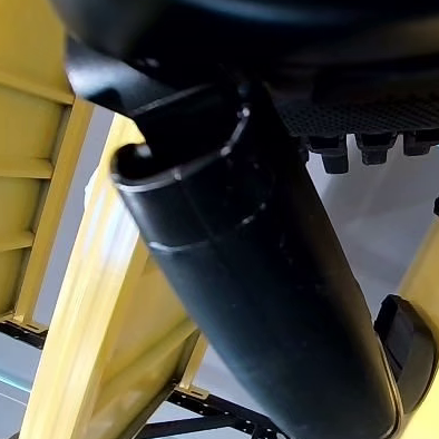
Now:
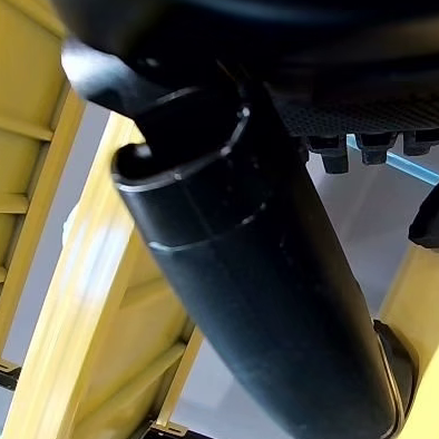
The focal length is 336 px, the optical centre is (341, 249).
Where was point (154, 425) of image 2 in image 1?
[177, 387]
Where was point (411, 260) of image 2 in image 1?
[436, 234]
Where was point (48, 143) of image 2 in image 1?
[69, 108]
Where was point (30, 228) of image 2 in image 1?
[55, 194]
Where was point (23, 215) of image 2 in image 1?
[48, 180]
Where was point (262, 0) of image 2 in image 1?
on the gripper
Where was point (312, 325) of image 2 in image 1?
moved
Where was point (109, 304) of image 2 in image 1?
[132, 270]
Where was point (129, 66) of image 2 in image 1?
on the gripper
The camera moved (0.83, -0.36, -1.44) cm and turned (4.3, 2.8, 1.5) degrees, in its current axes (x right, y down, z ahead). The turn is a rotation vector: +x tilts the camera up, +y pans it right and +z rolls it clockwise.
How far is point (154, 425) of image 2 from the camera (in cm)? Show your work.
Same point in image 1: (177, 387)
Lens distortion: small
With the camera's turn undone = (177, 387) rotated by (-4.3, -2.8, -1.5) degrees = (154, 426)
Shift in y = 426 - 425 = 1 px, too small to triangulate
Estimated depth ~ 78.9 cm
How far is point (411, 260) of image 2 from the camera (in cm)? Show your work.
Same point in image 1: (436, 234)
Lens distortion: small
With the camera's turn undone = (436, 234) rotated by (-4.3, -2.8, -1.5) degrees = (418, 257)
Shift in x = 418 - 411 = 7 px, too small to triangulate
Estimated depth ~ 67.8 cm
